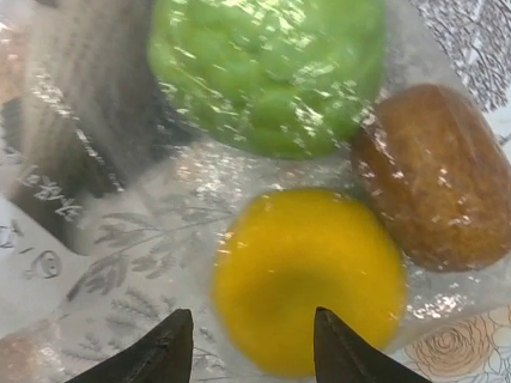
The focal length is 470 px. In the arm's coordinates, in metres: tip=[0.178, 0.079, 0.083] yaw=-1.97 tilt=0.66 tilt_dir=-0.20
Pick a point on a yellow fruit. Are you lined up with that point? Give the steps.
Yellow fruit: at (305, 249)
Going straight down, the gripper lands at: (260, 304)
Offset right in the picture ≈ 0.015 m
Offset up in the picture ≈ 0.021 m
Picture right, in the arm's axes = (cos(yaw), sin(yaw)) = (cos(-1.97), sin(-1.97)) = (-0.389, -0.921)
Picture up, in the arm's axes = (-sin(yaw), cos(yaw)) = (0.921, -0.389)
Move = offset right * picture right + offset up * picture up = 0.015 * (-0.389, -0.921) + 0.021 * (0.921, -0.389) = (0.014, -0.022) m
Goal = tip + move = (0.178, 0.079) + (0.014, -0.022) = (0.192, 0.057) m
Distance to move = sqrt(0.014^2 + (-0.022)^2) = 0.026 m
Lined up (within 0.02 m)? 0.026 >= 0.02, so no
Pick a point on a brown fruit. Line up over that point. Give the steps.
Brown fruit: at (436, 171)
Going straight down, the gripper lands at: (260, 304)
Offset right in the picture ≈ 0.055 m
Offset up in the picture ≈ 0.047 m
Picture right, in the arm's axes = (cos(yaw), sin(yaw)) = (cos(-1.97), sin(-1.97)) = (-0.389, -0.921)
Picture up, in the arm's axes = (-sin(yaw), cos(yaw)) = (0.921, -0.389)
Move = offset right * picture right + offset up * picture up = 0.055 * (-0.389, -0.921) + 0.047 * (0.921, -0.389) = (0.022, -0.069) m
Goal = tip + move = (0.178, 0.079) + (0.022, -0.069) = (0.200, 0.010) m
Distance to move = sqrt(0.022^2 + (-0.069)^2) = 0.072 m
Lined up to begin with (within 0.02 m)? 0.072 >= 0.02, so no
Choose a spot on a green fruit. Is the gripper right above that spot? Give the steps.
Green fruit: at (268, 55)
Going straight down, the gripper lands at: (260, 304)
Offset right in the picture ≈ 0.005 m
Offset up in the picture ≈ 0.078 m
Picture right, in the arm's axes = (cos(yaw), sin(yaw)) = (cos(-1.97), sin(-1.97)) = (-0.389, -0.921)
Picture up, in the arm's axes = (-sin(yaw), cos(yaw)) = (0.921, -0.389)
Move = offset right * picture right + offset up * picture up = 0.005 * (-0.389, -0.921) + 0.078 * (0.921, -0.389) = (0.070, -0.035) m
Goal = tip + move = (0.178, 0.079) + (0.070, -0.035) = (0.248, 0.044) m
Distance to move = sqrt(0.070^2 + (-0.035)^2) = 0.078 m
Lined up (within 0.02 m)? 0.078 >= 0.02, so no
